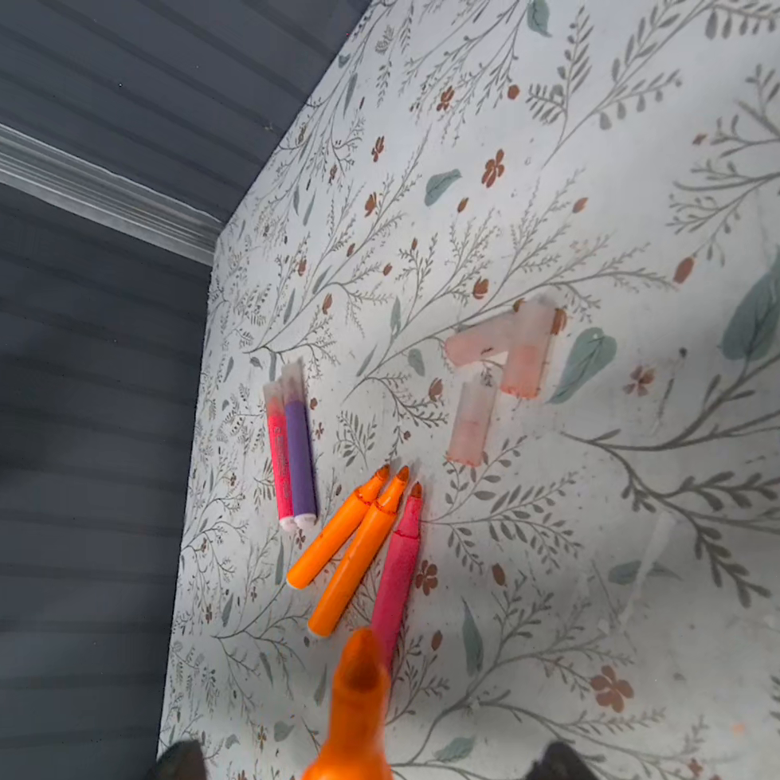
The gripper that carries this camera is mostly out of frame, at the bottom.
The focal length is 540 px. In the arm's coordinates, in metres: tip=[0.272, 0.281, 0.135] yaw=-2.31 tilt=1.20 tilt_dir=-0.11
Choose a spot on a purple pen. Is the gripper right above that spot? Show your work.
Purple pen: pixel (299, 436)
Where the gripper would land: (707, 740)
Gap right in the image: about -0.243 m
Gap up in the image: about 0.184 m
Image right, in the arm's axes = (cos(yaw), sin(yaw)) = (cos(-2.31), sin(-2.31)) = (-0.674, -0.739)
Image up, in the arm's axes = (-sin(yaw), cos(yaw)) = (0.739, -0.674)
Move = gap right * image right + gap up * image up = -0.243 * (-0.674, -0.739) + 0.184 * (0.739, -0.674) = (0.300, 0.056) m
New position = tip + move = (0.272, 0.281) + (0.300, 0.056) = (0.572, 0.337) m
Distance to move = sqrt(0.300^2 + 0.056^2) = 0.305 m
Lined up (within 0.02 m)? 0.305 >= 0.02, so no
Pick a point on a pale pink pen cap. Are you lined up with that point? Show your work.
Pale pink pen cap: pixel (474, 413)
Where the gripper would land: (707, 740)
Gap right in the image: about -0.064 m
Gap up in the image: about 0.124 m
Image right, in the arm's axes = (cos(yaw), sin(yaw)) = (cos(-2.31), sin(-2.31)) = (-0.674, -0.739)
Image up, in the arm's axes = (-sin(yaw), cos(yaw)) = (0.739, -0.674)
Move = gap right * image right + gap up * image up = -0.064 * (-0.674, -0.739) + 0.124 * (0.739, -0.674) = (0.135, -0.036) m
New position = tip + move = (0.272, 0.281) + (0.135, -0.036) = (0.407, 0.245) m
Distance to move = sqrt(0.135^2 + (-0.036)^2) = 0.140 m
Lined up (within 0.02 m)? 0.140 >= 0.02, so no
